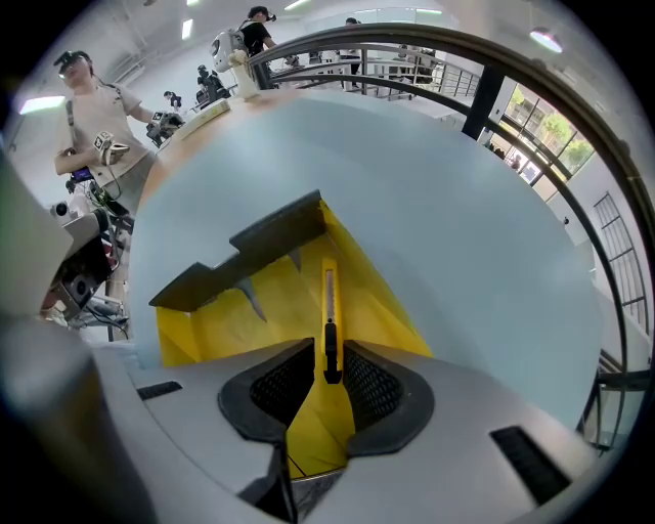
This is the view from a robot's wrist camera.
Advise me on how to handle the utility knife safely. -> Grip it by its yellow body and keep the blade retracted and pointed away from people.
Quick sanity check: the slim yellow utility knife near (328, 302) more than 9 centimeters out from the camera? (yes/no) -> Yes
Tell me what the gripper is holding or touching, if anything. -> A yellow utility knife with a black slider is between the gripper's black jaws.
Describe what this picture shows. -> A fisheye view shows a gripper with black jaws around a yellow utility knife, next to a yellow and dark grey folded object on a pale table, with people, equipment and curved metal railings in the background.
